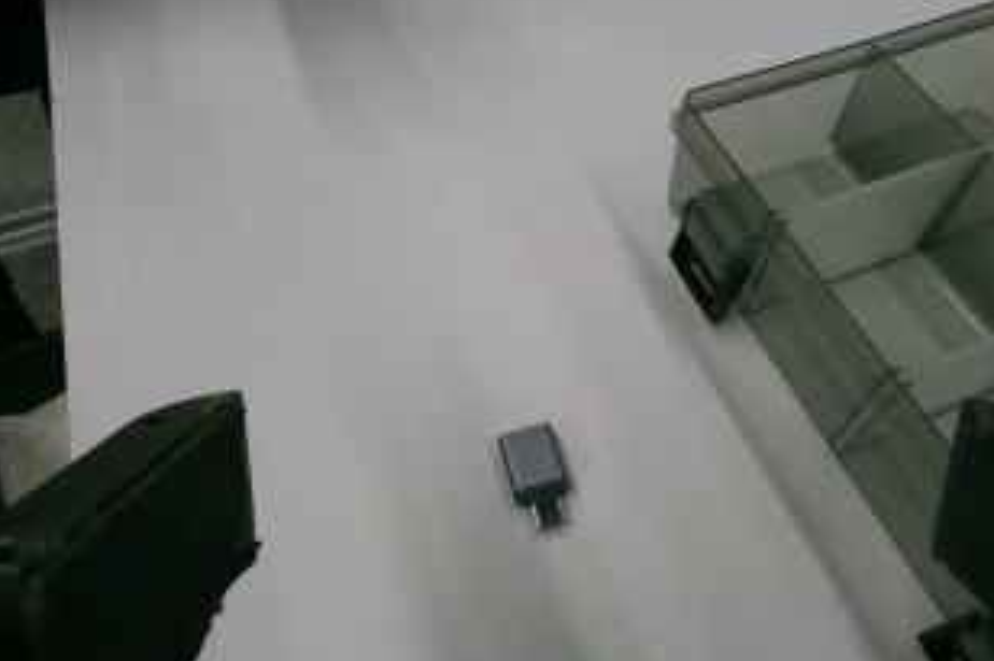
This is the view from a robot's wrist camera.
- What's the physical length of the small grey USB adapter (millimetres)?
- ~25 millimetres
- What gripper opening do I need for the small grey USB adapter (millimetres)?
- ~15 millimetres
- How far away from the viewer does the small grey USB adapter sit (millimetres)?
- ~179 millimetres
